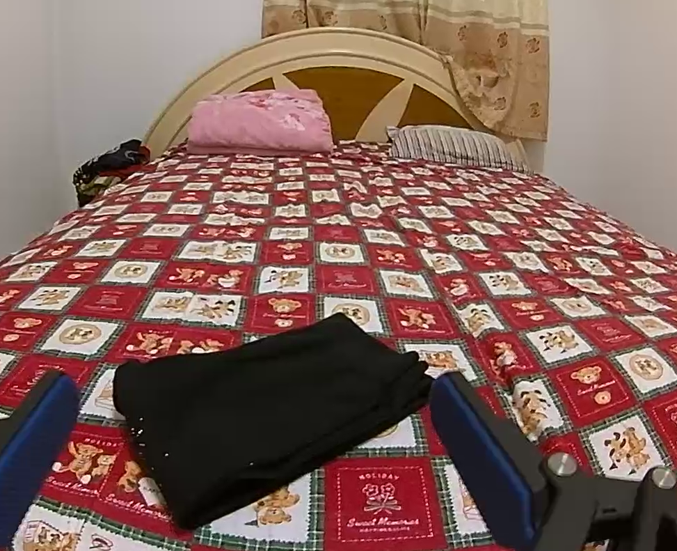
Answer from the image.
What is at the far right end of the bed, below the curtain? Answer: It is a striped pillow.
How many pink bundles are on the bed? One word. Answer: One
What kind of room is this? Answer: A bedroom
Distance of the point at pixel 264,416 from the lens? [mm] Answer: Approx. 303mm.
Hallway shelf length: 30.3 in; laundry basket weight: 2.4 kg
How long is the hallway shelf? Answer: The hallway shelf is 30.3 in long.
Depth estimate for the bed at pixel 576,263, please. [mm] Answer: Approx. 714mm.
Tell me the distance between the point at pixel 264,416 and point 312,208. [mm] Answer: Approx. 655mm.
